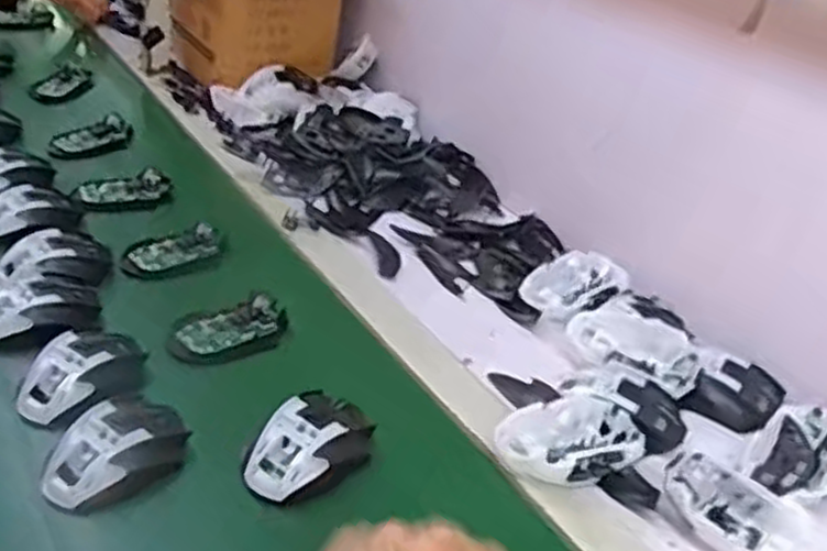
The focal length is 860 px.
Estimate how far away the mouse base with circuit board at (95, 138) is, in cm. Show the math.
Endpoints: (48, 153), (132, 125)
True span ≈ 11.8 cm
Span in pixels = sqrt((132 - 48)^2 + (153 - 125)^2) = 89 px
Depth = focal length * true span / span in pixels = 860 * 11.8 / 89 = 114.0 cm
